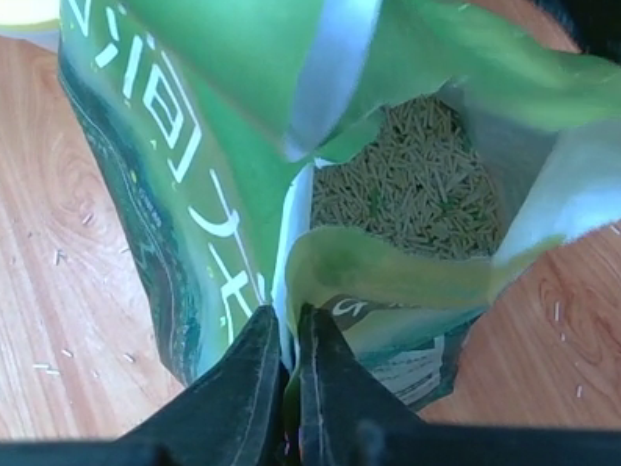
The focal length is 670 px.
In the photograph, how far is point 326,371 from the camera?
105 mm

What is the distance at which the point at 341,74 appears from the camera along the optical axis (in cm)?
7.6

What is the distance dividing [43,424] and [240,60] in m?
0.306

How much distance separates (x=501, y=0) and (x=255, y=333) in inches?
12.06

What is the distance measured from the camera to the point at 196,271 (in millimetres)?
195

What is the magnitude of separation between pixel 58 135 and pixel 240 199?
0.818 ft

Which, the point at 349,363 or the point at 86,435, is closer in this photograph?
the point at 349,363

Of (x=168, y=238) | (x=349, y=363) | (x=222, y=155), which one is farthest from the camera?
(x=168, y=238)

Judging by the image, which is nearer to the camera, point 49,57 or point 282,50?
point 282,50

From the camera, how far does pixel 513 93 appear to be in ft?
0.370

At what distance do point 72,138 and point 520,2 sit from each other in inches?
10.00

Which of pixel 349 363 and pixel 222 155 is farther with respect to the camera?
pixel 222 155

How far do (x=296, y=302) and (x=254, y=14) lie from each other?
7.4 cm

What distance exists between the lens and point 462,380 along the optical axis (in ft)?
1.065

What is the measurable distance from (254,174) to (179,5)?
68mm

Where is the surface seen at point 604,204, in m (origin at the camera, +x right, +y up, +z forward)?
(0.052, 0.005, 0.120)

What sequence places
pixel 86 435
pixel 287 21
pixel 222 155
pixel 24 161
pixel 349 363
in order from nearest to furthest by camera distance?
pixel 287 21 → pixel 349 363 → pixel 222 155 → pixel 86 435 → pixel 24 161

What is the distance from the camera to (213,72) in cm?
7.9

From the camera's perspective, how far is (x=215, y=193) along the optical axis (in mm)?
164

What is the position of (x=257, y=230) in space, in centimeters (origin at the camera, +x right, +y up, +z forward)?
(-1.2, 0.1, 15.0)

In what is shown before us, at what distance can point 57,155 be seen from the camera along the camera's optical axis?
1.188 ft

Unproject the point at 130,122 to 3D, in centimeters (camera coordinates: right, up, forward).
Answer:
(-5.4, 3.3, 19.8)

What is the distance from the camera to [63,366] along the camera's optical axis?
1.100ft
